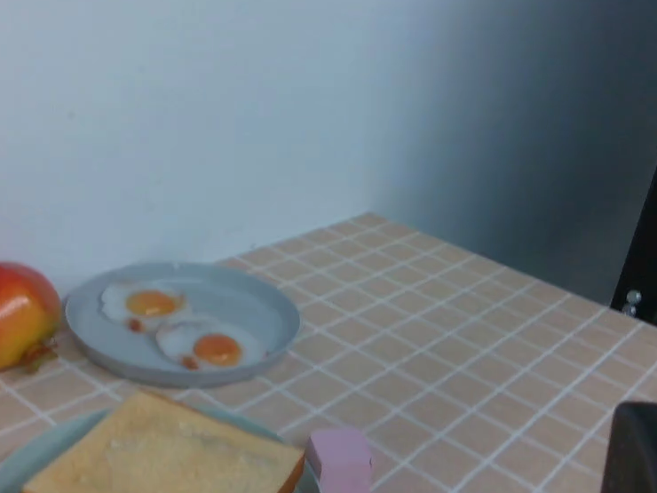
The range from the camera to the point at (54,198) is 649 mm.
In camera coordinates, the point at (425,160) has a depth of 1104 mm.
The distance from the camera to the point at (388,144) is 1014 mm.
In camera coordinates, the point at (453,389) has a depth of 697 mm.
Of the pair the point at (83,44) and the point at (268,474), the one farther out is the point at (83,44).
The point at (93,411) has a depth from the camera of 556 mm.
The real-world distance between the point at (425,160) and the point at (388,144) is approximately 107 mm.
